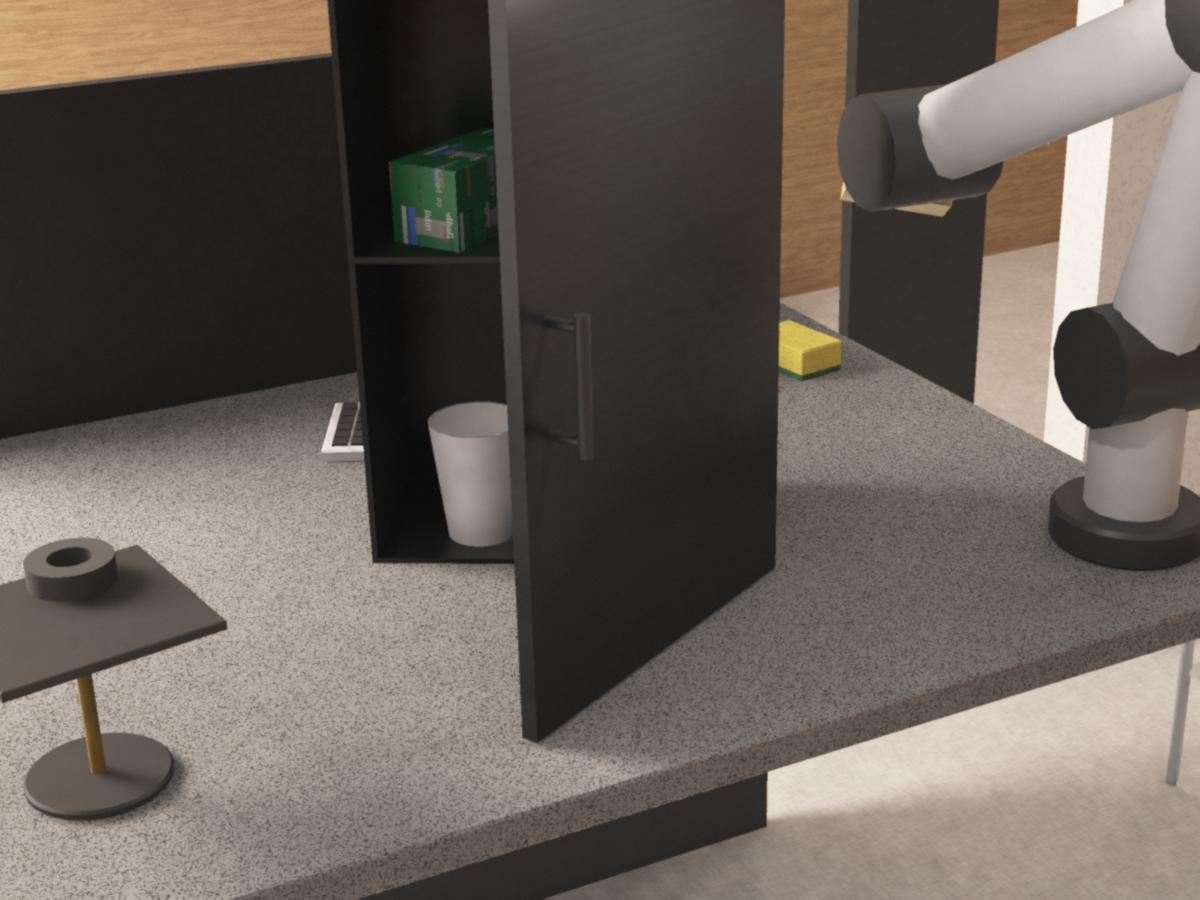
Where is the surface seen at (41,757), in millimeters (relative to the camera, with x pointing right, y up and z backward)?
(-406, -223, -1331)

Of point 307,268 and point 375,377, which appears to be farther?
point 307,268

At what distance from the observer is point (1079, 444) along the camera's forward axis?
284.4 centimetres

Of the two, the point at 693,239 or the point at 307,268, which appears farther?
the point at 307,268

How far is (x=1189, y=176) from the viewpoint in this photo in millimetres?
1421

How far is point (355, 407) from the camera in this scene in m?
1.923

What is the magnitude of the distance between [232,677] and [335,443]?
1.416 feet

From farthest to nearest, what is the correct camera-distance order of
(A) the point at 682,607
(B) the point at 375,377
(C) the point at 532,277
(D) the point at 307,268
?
(D) the point at 307,268, (B) the point at 375,377, (A) the point at 682,607, (C) the point at 532,277

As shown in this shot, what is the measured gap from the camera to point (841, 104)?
4634mm

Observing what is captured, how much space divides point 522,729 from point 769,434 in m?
0.349

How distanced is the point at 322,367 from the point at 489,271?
1.365ft

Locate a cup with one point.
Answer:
(474, 471)

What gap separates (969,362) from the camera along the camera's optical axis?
3.337 metres

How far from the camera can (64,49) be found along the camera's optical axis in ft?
12.050

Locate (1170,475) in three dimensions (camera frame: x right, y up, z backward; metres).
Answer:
(0.492, -0.022, -1.577)

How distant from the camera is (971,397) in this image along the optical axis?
3.368m

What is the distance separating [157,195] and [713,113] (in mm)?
766

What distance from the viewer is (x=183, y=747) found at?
135.3 cm
